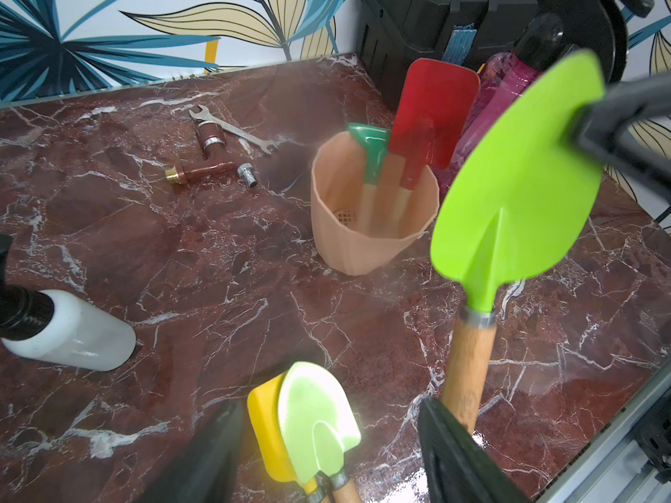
excess range of the green rake seen at x=371, y=143 relative to pixel x=631, y=157 ... 8.2 inches
depth to the pot seen at x=354, y=248 ... 11.3 inches
relative depth the wrench seen at x=232, y=128 wrt the pink sprayer seen at x=493, y=100 ... 3.2 inches
how much farther pixel x=534, y=333 is than pixel x=204, y=353 ... 3.5 inches
pixel x=649, y=32 to the red spade seen at x=433, y=113 depth separation ... 9.2 inches
further back: pixel x=274, y=423 or pixel x=74, y=240 ... pixel x=74, y=240
